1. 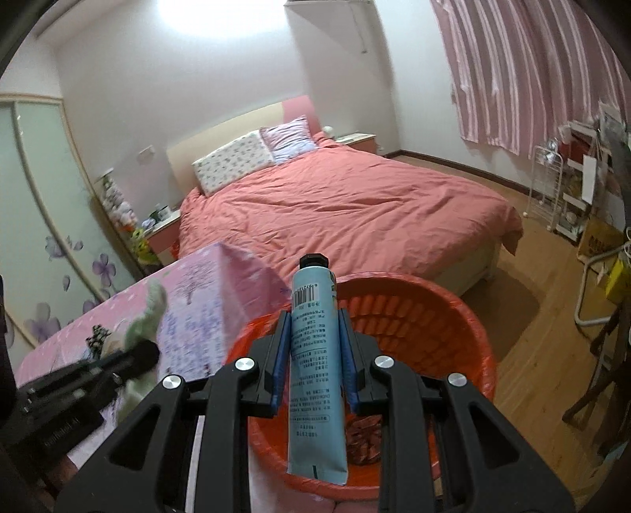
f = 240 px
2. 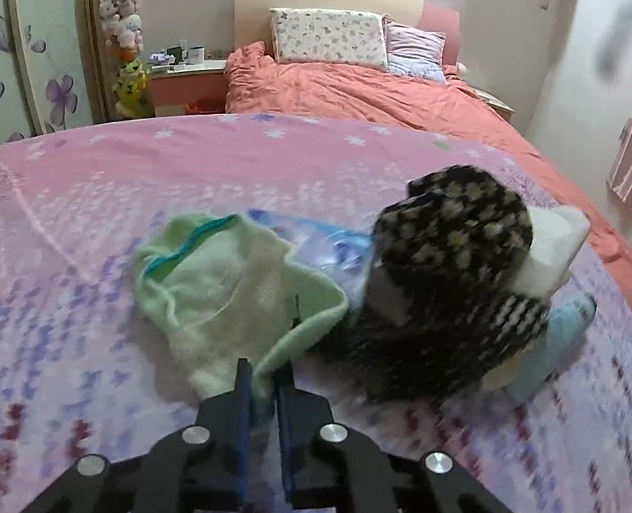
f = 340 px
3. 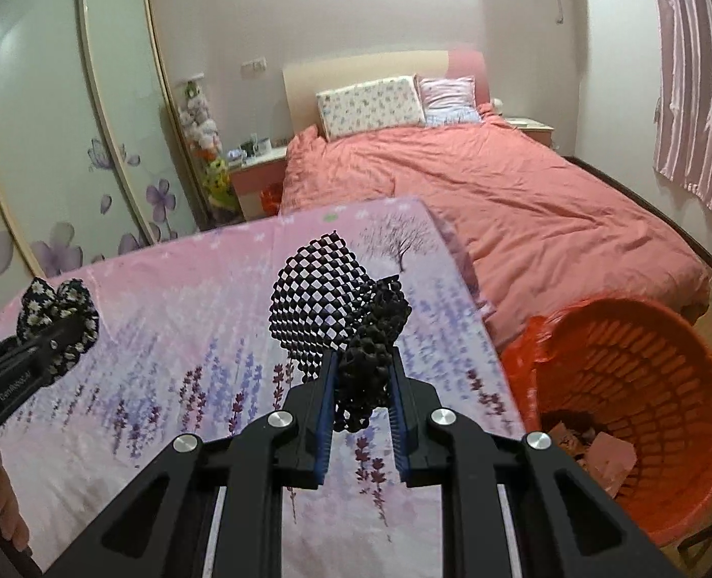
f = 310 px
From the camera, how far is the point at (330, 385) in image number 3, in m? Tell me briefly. Roughly 0.1 meters.
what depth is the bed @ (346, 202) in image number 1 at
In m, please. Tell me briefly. Looks like 1.1 meters.
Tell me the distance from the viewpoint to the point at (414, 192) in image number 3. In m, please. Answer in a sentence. It's 1.1 meters away.
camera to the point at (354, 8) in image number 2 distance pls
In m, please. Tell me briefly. 1.7 meters.
